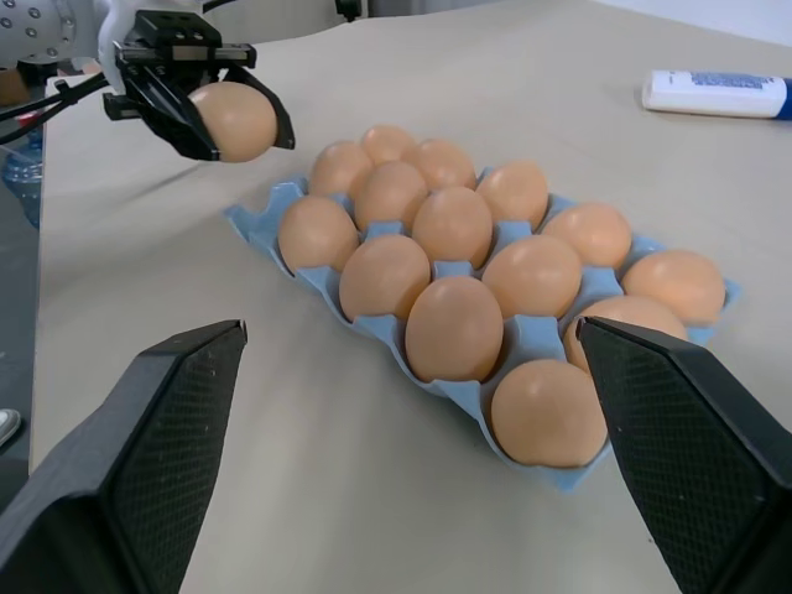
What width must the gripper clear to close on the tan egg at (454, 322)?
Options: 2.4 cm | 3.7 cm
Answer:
3.7 cm
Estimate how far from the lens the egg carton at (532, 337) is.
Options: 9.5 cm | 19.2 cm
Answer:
19.2 cm
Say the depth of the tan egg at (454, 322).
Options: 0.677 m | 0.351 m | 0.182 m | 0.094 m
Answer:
0.182 m
